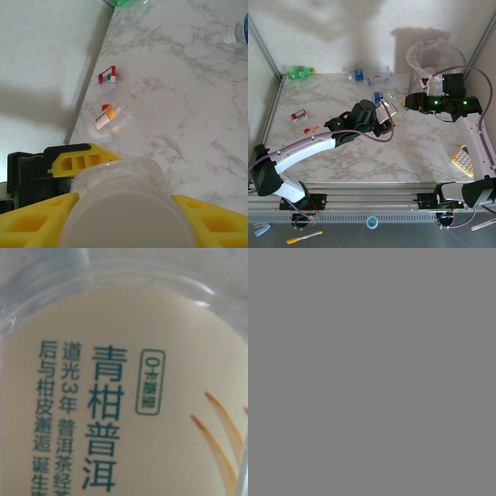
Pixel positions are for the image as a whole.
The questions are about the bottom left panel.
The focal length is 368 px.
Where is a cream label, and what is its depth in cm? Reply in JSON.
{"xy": [103, 481], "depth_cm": 5.8}
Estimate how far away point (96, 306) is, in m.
0.057
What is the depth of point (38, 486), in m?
0.058
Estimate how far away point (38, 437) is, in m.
0.058
